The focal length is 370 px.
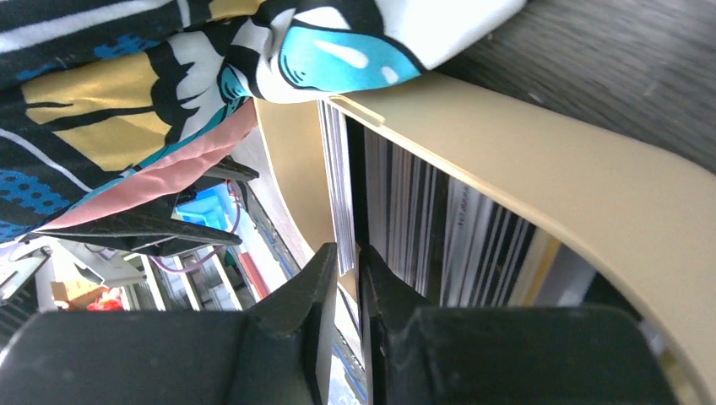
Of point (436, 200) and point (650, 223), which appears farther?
point (436, 200)

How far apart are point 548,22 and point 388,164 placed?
2.45 inches

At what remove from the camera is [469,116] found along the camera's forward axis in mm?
86

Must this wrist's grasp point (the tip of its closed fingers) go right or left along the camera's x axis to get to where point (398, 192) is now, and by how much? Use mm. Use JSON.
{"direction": "right", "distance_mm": 19}

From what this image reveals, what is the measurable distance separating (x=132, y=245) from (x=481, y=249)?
0.23 m

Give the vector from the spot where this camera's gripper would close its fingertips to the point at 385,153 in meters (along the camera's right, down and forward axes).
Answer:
(0.014, -0.037, -0.021)

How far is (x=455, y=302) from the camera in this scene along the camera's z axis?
5.10 inches

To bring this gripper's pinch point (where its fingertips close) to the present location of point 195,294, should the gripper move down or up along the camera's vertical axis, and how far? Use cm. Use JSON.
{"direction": "down", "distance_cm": 98.9}

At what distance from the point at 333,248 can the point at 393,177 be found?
0.115 ft

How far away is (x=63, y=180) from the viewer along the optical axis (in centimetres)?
9.4

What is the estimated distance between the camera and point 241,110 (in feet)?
0.57

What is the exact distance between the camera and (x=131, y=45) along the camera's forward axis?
0.234 ft

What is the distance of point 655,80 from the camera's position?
75 millimetres

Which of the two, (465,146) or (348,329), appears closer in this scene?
(465,146)

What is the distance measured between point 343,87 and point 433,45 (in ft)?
0.08

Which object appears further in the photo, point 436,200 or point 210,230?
point 210,230

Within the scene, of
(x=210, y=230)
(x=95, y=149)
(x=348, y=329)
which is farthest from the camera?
(x=348, y=329)

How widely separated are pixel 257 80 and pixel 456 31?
0.06 metres

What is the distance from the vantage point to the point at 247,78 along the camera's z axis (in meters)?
0.11

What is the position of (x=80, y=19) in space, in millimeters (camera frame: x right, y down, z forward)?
(-47, -32, 62)

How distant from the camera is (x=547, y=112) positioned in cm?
8.7

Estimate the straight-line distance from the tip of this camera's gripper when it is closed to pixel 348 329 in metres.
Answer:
0.26

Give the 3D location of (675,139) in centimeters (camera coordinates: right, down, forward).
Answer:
(6.7, -1.4, 7.6)

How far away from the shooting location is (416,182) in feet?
0.40

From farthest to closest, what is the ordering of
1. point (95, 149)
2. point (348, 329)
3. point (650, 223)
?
point (348, 329) → point (95, 149) → point (650, 223)

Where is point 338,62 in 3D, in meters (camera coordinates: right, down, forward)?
(-0.004, -0.033, 0.083)

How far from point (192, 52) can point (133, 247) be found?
20.0 centimetres
